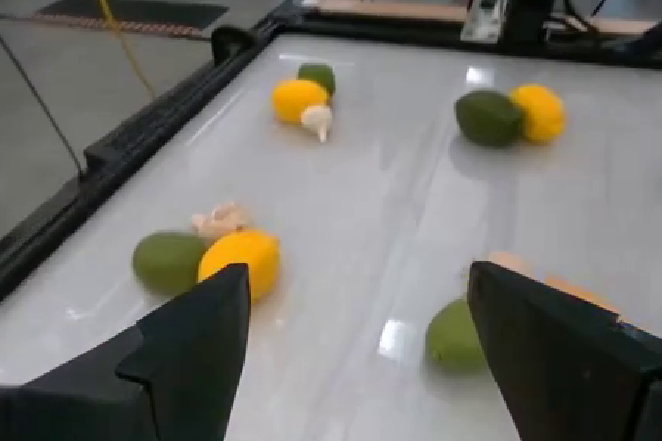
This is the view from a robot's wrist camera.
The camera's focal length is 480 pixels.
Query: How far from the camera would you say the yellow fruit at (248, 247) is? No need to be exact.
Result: Estimated at 35 cm.
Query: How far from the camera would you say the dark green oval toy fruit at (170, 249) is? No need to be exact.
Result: Estimated at 36 cm.
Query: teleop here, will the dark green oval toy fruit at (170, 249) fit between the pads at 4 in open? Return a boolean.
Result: true
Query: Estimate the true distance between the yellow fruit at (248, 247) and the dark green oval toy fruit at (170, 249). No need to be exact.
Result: About 6 cm apart.
